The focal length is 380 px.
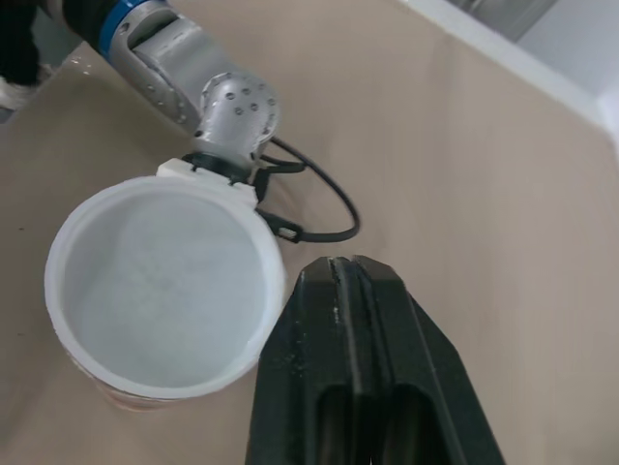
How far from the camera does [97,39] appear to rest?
9.47 inches

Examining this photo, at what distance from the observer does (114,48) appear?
237 mm

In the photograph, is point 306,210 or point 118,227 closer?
point 118,227

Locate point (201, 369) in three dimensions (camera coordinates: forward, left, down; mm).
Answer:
(108, 31, 39)

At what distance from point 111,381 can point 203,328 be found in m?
0.03

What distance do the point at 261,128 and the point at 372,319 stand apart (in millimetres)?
201

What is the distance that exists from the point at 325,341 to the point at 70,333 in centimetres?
8.0

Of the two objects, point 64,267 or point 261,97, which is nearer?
point 64,267

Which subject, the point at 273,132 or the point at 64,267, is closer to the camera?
the point at 64,267

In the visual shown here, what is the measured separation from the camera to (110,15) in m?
0.23

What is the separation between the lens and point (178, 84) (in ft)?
0.78

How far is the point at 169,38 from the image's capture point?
0.24m

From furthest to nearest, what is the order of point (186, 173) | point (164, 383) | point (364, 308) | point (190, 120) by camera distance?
point (190, 120) → point (186, 173) → point (164, 383) → point (364, 308)

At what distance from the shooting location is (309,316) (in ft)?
0.22

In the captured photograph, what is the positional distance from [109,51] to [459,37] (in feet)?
1.84

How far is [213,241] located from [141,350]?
0.04 metres

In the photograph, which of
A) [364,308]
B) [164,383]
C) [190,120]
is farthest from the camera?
[190,120]

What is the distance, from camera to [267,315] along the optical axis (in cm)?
11.9

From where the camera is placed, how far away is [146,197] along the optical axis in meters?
0.12

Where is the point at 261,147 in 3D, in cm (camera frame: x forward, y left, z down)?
(24.7, 3.2, -5.7)

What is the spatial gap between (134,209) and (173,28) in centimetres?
17.8

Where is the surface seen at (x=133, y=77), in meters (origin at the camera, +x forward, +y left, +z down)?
(0.248, 0.117, -0.104)

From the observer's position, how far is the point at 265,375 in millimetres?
61
